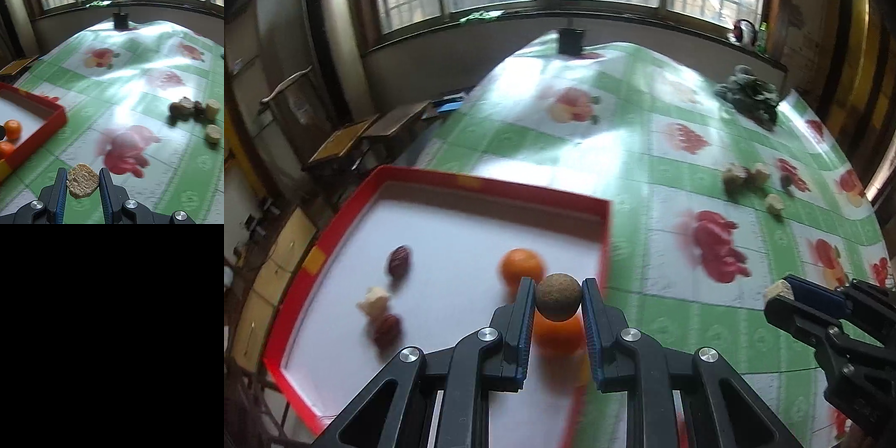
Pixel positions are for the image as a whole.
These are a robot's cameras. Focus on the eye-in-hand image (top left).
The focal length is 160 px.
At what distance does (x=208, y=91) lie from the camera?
0.305 meters

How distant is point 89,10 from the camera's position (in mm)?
1369

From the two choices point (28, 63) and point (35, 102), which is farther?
point (28, 63)

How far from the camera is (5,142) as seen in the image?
19.2 cm

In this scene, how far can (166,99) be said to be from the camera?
29.2 centimetres

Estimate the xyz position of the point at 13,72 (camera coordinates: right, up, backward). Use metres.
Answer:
(-0.874, 0.385, -1.269)

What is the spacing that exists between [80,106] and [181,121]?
178 mm

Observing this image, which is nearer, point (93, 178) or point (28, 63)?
point (93, 178)

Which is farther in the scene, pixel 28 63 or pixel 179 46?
pixel 28 63

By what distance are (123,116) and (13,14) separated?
192.1 cm

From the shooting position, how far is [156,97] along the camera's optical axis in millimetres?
298

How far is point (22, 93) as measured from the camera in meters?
0.317

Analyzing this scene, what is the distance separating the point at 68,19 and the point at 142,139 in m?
1.719

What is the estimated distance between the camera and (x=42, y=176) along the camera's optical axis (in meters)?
0.188

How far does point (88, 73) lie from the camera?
386 millimetres

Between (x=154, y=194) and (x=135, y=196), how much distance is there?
0.87 inches

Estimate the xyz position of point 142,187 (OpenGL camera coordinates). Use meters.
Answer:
(0.037, -0.084, -0.171)
